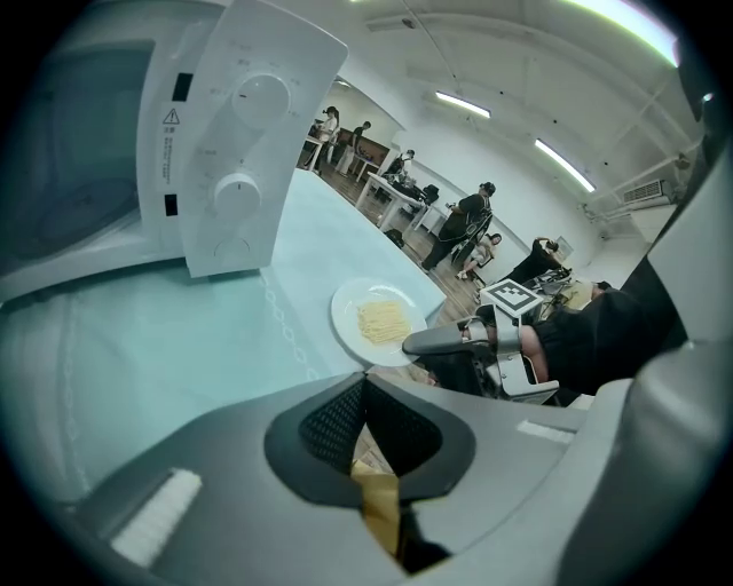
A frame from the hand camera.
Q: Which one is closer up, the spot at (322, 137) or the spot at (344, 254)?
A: The spot at (344, 254)
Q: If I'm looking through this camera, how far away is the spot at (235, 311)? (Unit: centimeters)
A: 16.1 cm
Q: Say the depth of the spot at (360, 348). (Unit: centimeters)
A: 20.4 cm
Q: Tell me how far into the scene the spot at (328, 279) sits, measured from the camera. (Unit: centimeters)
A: 27.1 cm
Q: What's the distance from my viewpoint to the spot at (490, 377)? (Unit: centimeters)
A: 15.3 cm
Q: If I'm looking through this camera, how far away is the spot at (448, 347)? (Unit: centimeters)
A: 19.5 cm
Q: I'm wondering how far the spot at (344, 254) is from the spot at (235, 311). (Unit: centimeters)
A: 22.9 cm
